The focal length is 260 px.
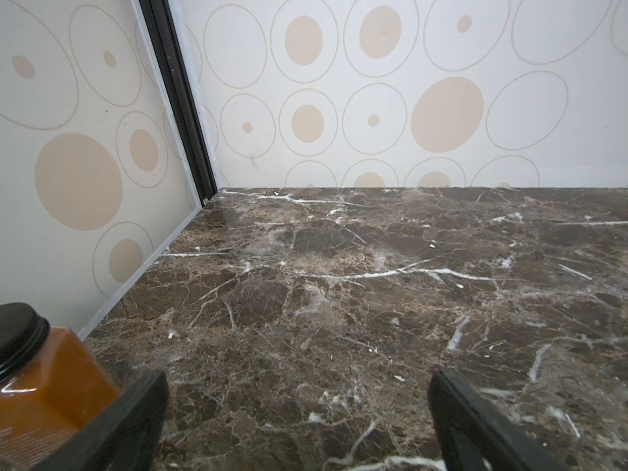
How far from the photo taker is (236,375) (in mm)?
208

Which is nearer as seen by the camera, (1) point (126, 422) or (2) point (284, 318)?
(1) point (126, 422)

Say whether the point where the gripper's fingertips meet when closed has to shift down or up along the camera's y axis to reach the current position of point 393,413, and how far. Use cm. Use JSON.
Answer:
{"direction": "down", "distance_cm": 6.4}

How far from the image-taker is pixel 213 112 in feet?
1.54

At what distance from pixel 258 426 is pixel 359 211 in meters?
0.29

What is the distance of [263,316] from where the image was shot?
0.25 metres

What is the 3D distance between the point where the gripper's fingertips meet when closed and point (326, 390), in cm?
11.9

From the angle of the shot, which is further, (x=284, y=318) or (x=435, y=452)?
(x=284, y=318)

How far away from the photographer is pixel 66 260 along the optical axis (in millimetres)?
282

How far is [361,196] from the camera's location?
440 millimetres

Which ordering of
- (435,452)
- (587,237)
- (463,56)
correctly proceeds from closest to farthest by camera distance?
(435,452) < (587,237) < (463,56)

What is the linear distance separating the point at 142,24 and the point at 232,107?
16.1cm

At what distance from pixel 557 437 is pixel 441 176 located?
0.38m

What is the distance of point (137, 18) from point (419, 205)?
49.4 centimetres

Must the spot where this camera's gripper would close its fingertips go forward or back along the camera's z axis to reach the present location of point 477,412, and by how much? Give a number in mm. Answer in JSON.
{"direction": "back", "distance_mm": 19}

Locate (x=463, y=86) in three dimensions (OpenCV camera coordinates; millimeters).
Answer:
(225, -211, 415)

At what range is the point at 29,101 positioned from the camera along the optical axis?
243mm

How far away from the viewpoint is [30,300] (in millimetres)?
247

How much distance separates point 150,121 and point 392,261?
0.41m

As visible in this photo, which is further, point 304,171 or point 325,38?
point 304,171

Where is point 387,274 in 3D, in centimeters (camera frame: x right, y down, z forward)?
(7.9, 4.0, 29.3)

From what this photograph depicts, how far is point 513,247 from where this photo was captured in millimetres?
319

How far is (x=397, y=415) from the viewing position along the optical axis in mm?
184

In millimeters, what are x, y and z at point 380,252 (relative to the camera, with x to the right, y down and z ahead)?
(79, 19, 323)

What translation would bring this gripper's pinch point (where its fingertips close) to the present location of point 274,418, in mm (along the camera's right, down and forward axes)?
(-22, 70, 88)

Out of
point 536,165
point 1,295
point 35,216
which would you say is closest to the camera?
point 1,295

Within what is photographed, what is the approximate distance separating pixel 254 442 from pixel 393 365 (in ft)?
0.37
